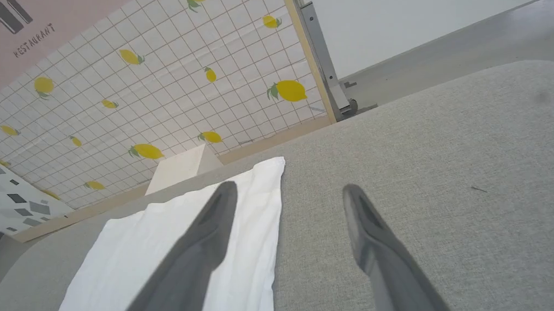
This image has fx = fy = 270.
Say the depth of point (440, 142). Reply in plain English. The camera's distance to point (440, 142) comes out to 11.6 inches.
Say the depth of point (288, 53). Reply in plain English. The camera's distance to point (288, 53) comes out to 31.8 inches.
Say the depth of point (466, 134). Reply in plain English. The camera's distance to point (466, 134) comes out to 11.4 inches.
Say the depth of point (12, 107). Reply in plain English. The camera's distance to point (12, 107) comes out to 35.5 inches.
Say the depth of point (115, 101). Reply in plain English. The camera's distance to point (115, 101) comes out to 35.5 inches.
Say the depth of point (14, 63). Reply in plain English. The camera's distance to point (14, 63) comes out to 31.7 inches.
